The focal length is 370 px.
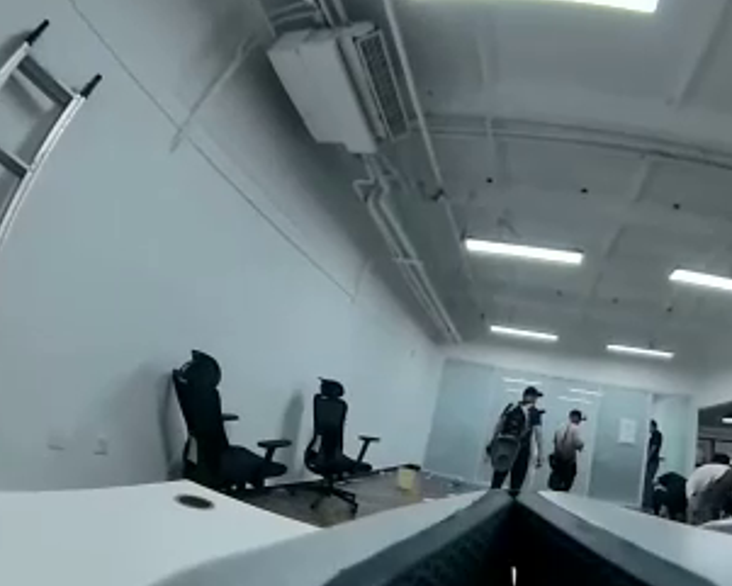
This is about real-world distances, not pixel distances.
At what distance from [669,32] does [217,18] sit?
9.223 ft

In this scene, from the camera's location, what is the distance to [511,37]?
2133 millimetres

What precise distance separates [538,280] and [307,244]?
3806 mm

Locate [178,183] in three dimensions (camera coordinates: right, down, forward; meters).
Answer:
(-1.130, -0.632, 2.224)

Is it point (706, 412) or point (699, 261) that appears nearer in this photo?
point (699, 261)

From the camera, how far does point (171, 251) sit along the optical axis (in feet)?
7.427

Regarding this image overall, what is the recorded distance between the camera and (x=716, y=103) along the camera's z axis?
1664 mm

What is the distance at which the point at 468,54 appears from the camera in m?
2.415

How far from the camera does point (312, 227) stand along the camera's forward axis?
3.476 metres

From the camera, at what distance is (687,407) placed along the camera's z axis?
13.781 feet

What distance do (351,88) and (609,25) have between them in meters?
1.745

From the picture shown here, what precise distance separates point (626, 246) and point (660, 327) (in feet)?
7.639

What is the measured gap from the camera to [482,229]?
4.666 m

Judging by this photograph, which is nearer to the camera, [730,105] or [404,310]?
[730,105]

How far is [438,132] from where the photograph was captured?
308.0 centimetres

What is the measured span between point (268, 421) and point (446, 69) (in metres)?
3.229

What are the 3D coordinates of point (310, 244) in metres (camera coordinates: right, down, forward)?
(-0.510, -0.436, 3.483)

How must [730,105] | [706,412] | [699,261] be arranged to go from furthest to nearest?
1. [706,412]
2. [699,261]
3. [730,105]

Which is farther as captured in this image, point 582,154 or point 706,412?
point 706,412

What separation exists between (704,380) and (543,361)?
112.54 inches

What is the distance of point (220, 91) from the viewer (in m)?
2.303

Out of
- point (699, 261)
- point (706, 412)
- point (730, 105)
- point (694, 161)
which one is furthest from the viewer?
point (706, 412)

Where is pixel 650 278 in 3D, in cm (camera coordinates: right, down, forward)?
(396.8, -26.4, 414.2)
